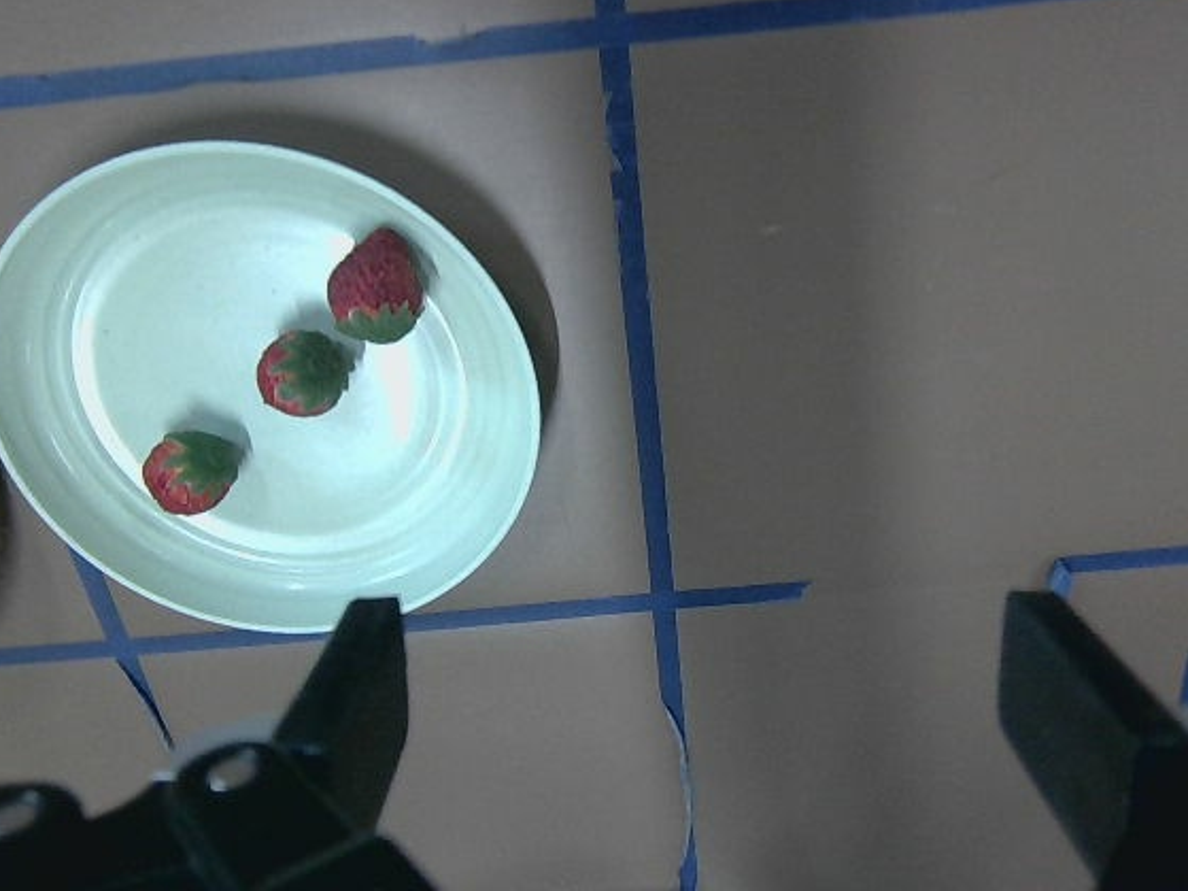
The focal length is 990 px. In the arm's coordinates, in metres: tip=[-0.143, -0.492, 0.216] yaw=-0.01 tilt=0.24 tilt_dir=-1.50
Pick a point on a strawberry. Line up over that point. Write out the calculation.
Strawberry: at (372, 283)
Where the gripper would land: (659, 228)
Gap right in the picture: about -0.094 m
Gap up in the picture: about -0.005 m
Picture right, in the arm's axes = (cos(yaw), sin(yaw)) = (cos(-0.01), sin(-0.01)) = (1.000, -0.010)
Picture up, in the arm's axes = (-sin(yaw), cos(yaw)) = (0.010, 1.000)
Move = gap right * picture right + gap up * picture up = -0.094 * (1.000, -0.010) + (-0.005) * (0.010, 1.000) = (-0.094, -0.004) m
Target = tip + move = (-0.143, -0.492) + (-0.094, -0.004) = (-0.237, -0.496) m
Distance to move = sqrt((-0.094)^2 + (-0.004)^2) = 0.094 m
Lined up before moving (within 0.02 m)? 0.094 >= 0.02, so no
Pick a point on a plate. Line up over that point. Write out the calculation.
Plate: at (137, 296)
Where the gripper would land: (659, 228)
Gap right in the picture: about -0.186 m
Gap up in the picture: about -0.018 m
Picture right, in the arm's axes = (cos(yaw), sin(yaw)) = (cos(-0.01), sin(-0.01)) = (1.000, -0.010)
Picture up, in the arm's axes = (-sin(yaw), cos(yaw)) = (0.010, 1.000)
Move = gap right * picture right + gap up * picture up = -0.186 * (1.000, -0.010) + (-0.018) * (0.010, 1.000) = (-0.186, -0.016) m
Target = tip + move = (-0.143, -0.492) + (-0.186, -0.016) = (-0.329, -0.508) m
Distance to move = sqrt((-0.186)^2 + (-0.016)^2) = 0.187 m
Lined up before moving (within 0.02 m)? 0.187 >= 0.02, so no
